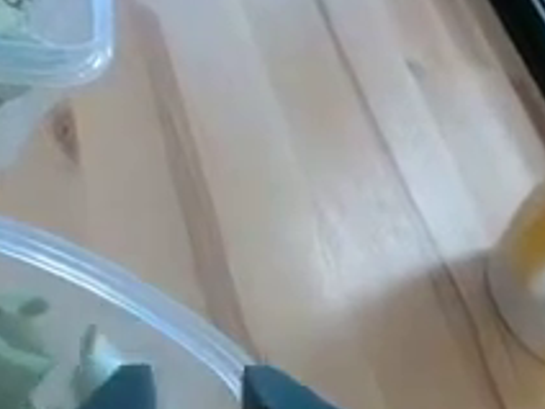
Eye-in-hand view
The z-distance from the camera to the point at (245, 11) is 35.1 centimetres.
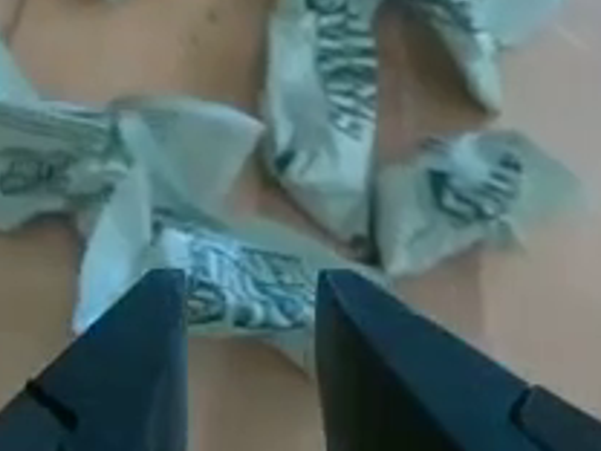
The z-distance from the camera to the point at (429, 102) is 17.8 centimetres.
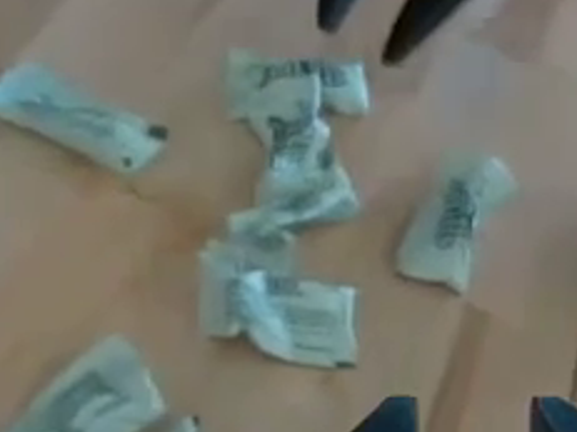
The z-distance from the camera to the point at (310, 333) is 25.4 centimetres.
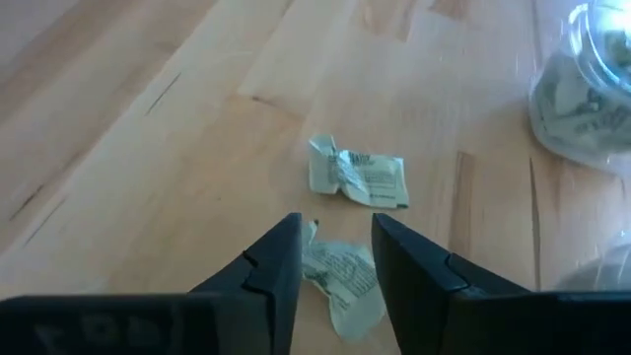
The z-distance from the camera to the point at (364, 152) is 17.5 centimetres.
